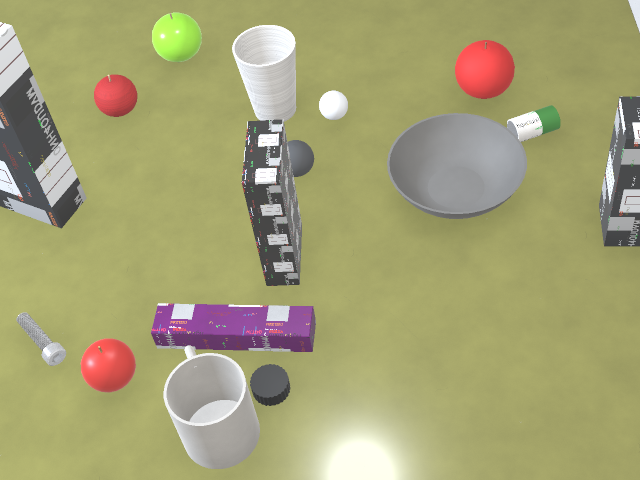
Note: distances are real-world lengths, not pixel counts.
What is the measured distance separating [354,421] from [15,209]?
21.71 inches

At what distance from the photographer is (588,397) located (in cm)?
102.0

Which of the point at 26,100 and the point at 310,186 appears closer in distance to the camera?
the point at 26,100

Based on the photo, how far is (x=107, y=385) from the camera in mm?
1051

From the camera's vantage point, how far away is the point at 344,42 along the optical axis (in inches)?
56.18

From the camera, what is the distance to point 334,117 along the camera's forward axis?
1306mm

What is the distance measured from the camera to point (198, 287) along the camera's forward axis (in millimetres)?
1165

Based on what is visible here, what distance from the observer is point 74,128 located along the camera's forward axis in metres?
1.367

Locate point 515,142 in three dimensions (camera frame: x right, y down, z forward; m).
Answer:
(0.243, -0.121, 1.199)

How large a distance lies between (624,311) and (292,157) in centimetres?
44.5

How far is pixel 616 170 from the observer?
106.0 centimetres

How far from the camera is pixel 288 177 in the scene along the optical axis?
3.577 feet

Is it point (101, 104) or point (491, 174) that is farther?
point (101, 104)

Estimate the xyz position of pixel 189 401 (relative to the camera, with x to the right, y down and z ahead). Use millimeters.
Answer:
(-140, 173, 1031)

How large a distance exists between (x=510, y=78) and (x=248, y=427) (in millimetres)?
602

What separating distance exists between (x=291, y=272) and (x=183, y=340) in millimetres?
148

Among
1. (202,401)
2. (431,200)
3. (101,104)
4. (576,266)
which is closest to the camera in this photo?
(202,401)

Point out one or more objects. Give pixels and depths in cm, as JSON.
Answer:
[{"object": "bolt", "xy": [42, 340], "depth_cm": 111.5}]
